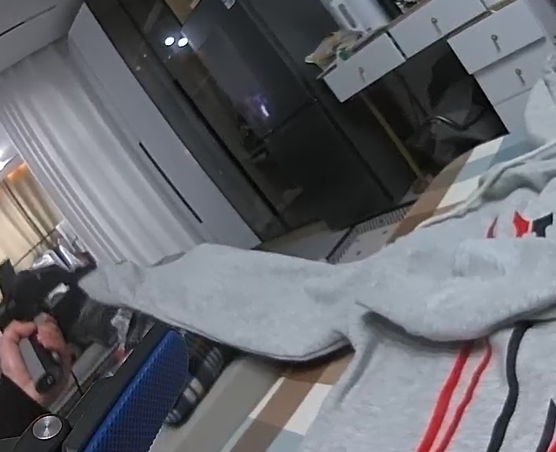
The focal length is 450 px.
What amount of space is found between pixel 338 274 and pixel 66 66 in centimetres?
348.7

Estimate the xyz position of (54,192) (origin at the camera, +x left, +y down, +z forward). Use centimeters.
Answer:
(172.8, -22.0, 314.8)

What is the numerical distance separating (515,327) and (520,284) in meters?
0.03

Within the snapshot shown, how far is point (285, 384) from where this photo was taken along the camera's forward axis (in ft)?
1.59

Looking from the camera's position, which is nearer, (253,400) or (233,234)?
(253,400)

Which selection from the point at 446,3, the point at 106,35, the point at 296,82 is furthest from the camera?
the point at 106,35

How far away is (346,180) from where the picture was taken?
2170 mm

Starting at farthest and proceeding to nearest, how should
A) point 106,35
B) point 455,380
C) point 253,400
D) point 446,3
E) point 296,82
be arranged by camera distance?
point 106,35 → point 296,82 → point 446,3 → point 253,400 → point 455,380

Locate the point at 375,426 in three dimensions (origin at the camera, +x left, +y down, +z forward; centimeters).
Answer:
(-6.9, 15.6, 32.0)

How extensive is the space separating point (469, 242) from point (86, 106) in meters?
3.45

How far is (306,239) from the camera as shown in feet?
8.52

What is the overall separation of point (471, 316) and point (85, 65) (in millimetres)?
3637

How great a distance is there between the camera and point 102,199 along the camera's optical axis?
3258mm

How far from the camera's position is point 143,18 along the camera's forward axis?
2471 millimetres

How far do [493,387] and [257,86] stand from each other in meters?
2.03

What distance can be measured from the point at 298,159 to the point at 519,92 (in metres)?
1.19

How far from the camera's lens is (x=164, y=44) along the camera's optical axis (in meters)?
2.51

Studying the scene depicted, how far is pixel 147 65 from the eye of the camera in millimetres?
2761

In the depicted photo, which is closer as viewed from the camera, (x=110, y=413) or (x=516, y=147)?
(x=110, y=413)

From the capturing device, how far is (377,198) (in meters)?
2.11

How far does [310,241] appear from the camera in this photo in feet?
8.38

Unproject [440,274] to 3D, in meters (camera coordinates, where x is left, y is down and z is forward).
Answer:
(-0.144, 0.044, 0.386)
